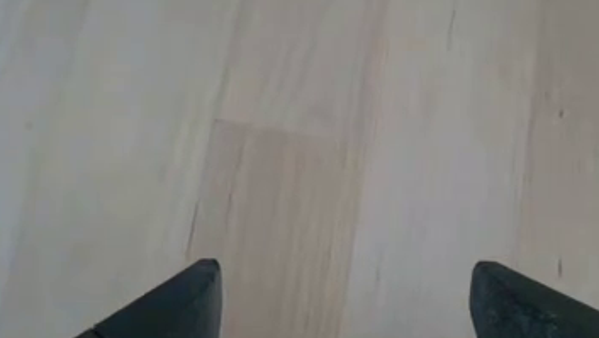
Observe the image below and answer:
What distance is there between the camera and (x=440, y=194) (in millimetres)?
163

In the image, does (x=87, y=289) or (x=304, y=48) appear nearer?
(x=87, y=289)

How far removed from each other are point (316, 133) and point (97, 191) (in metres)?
0.07

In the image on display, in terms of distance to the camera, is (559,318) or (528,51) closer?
(559,318)

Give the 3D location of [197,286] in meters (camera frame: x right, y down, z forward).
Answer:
(-0.018, 0.021, 0.096)

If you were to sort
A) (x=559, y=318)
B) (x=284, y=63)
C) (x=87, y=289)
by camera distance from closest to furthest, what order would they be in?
(x=559, y=318)
(x=87, y=289)
(x=284, y=63)

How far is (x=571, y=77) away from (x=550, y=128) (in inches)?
0.74

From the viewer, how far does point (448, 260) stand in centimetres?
15.8

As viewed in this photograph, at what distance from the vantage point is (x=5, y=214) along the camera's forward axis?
0.512 feet

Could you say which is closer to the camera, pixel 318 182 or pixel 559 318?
pixel 559 318

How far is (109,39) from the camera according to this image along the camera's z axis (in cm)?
17.2

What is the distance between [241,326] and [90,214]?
54mm

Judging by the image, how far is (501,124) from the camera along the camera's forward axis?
17.0 centimetres

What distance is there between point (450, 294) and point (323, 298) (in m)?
0.04

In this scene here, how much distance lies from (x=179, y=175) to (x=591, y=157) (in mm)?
124

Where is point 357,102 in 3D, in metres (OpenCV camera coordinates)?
(0.017, -0.020, 0.170)

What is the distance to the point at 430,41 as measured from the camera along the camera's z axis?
0.18m

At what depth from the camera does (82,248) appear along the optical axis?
154mm

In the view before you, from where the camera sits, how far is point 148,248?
15.5 centimetres

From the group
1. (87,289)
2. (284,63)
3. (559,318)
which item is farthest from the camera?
(284,63)

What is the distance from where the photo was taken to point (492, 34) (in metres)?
0.18

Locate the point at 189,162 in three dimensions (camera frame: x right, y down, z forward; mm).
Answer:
(-33, -2, 162)

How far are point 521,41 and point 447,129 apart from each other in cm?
3.9
